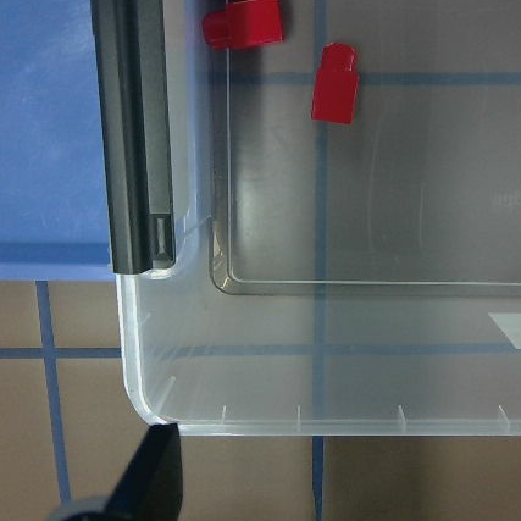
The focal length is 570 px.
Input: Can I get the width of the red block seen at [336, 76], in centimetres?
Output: 3.1 cm
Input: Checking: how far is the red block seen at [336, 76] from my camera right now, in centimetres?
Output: 41.6 cm
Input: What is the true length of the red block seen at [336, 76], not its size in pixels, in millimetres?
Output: 58 mm
